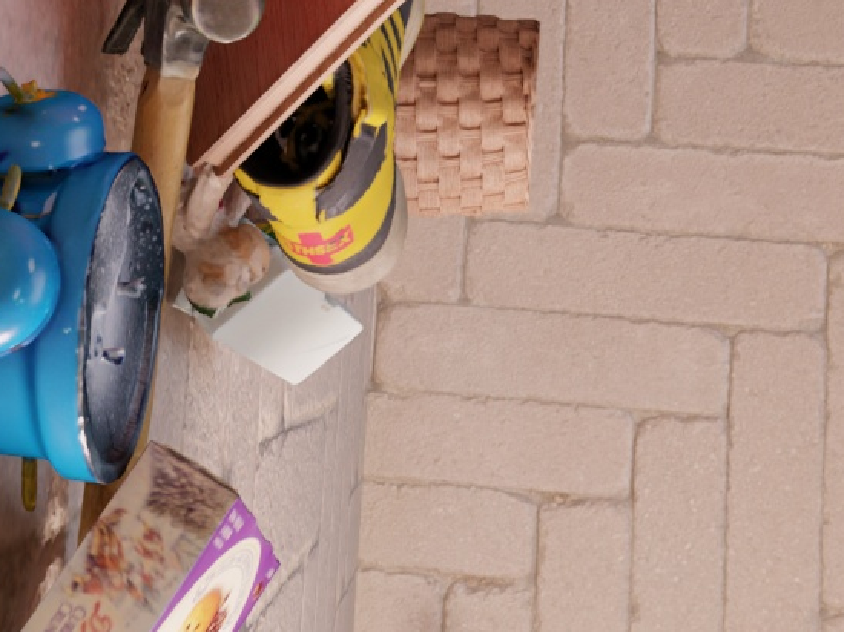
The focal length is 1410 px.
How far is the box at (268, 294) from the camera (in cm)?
90.0
